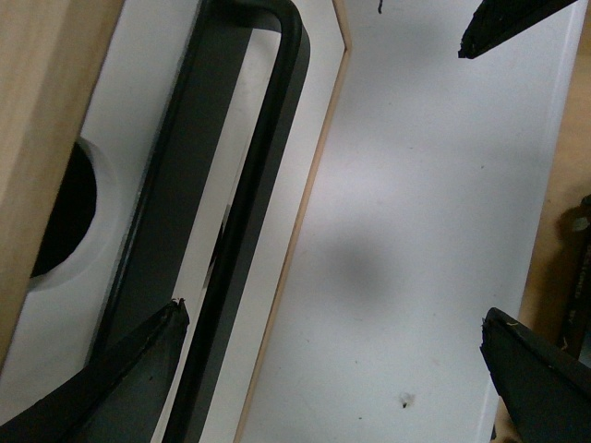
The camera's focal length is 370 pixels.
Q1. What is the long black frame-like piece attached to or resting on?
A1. It is on a white surface, next to a thin tan edge.

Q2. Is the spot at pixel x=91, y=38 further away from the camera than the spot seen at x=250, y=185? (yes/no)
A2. No

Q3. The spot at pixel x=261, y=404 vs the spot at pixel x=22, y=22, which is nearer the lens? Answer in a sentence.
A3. That's the spot at pixel x=22, y=22.

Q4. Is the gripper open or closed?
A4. The gripper looks open, with a wide gap between its dark fingers.

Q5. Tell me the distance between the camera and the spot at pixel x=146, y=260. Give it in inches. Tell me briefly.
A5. About 4.5 in.

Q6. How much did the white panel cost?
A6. Can't tell from the photo.

